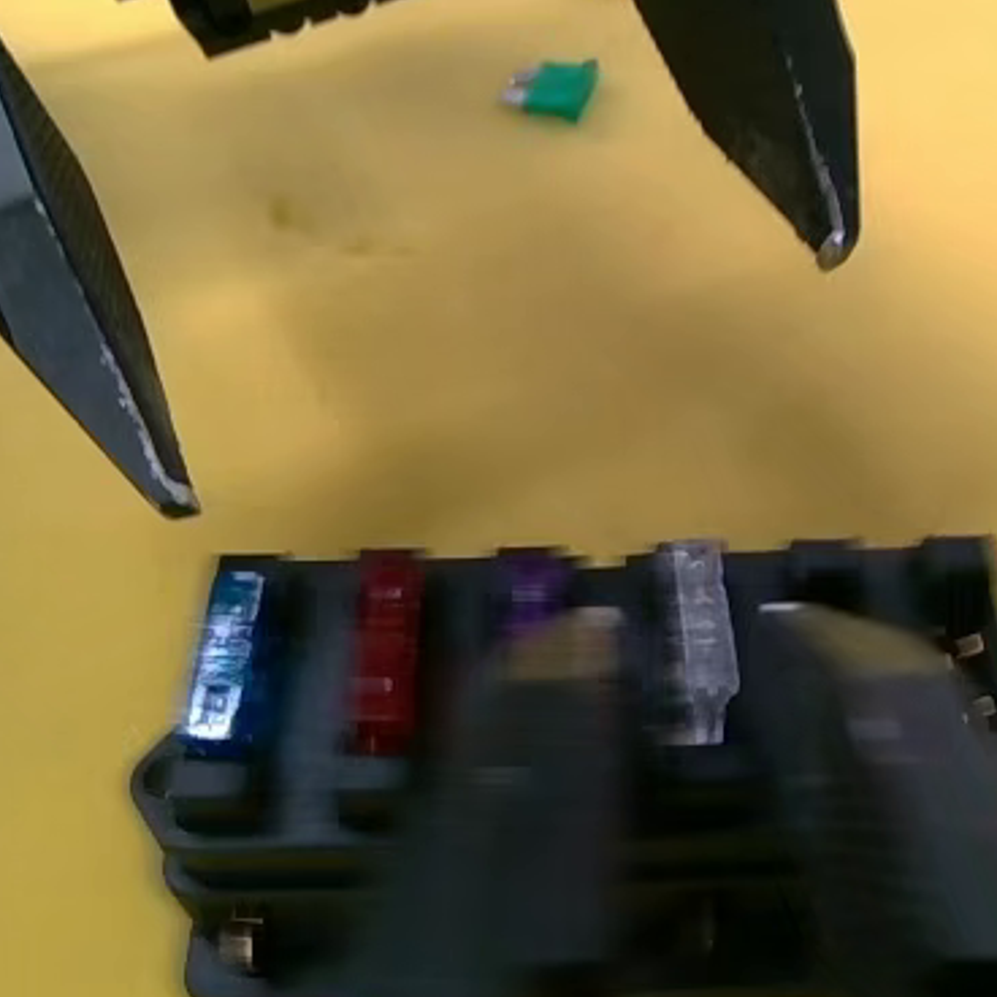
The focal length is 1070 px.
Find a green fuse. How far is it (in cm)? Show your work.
Pixel: (551, 85)
Edges: (505, 92), (594, 92)
Apparent size = 594 - 505 = 89 px
Real size ~ 1.7 cm
Depth = focal length * real size / apparent size = 1070 * 1.7 / 89 = 20.4 cm
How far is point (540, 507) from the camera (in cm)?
14.6
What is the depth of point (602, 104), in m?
0.205
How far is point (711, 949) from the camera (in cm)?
10.3
